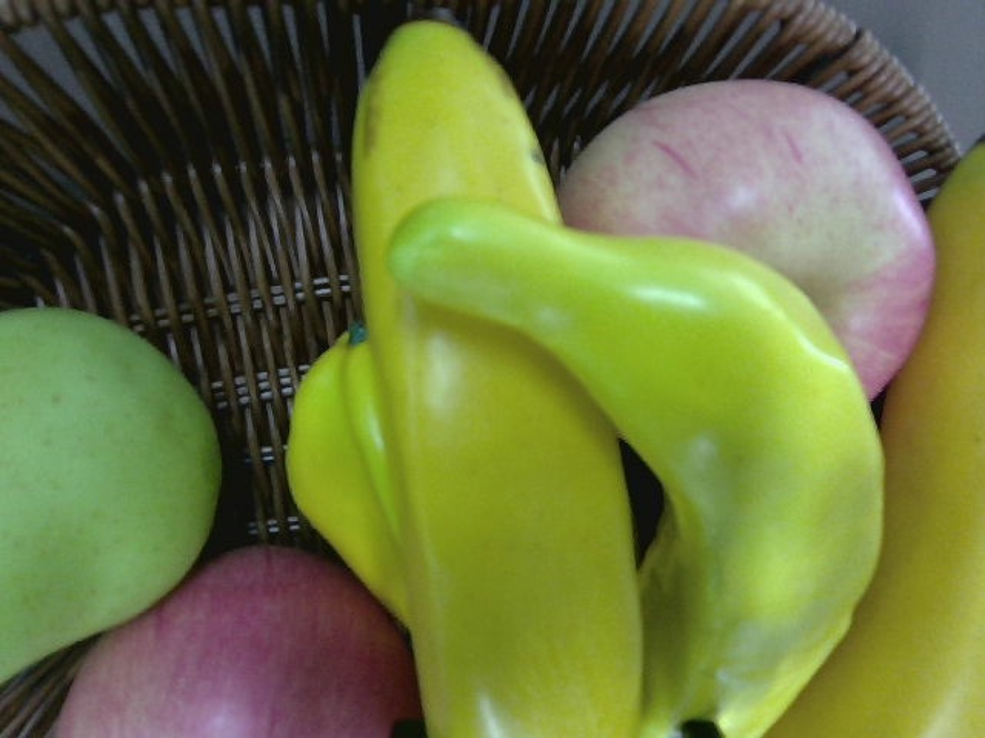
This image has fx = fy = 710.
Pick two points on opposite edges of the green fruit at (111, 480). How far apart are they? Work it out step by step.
Actual size ≈ 6.2 cm
Endpoints: (111, 322), (111, 628)
Apparent size = 628 - 322 = 306 px
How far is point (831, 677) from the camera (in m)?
0.144
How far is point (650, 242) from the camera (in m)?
0.098
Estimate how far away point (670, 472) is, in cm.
9.9
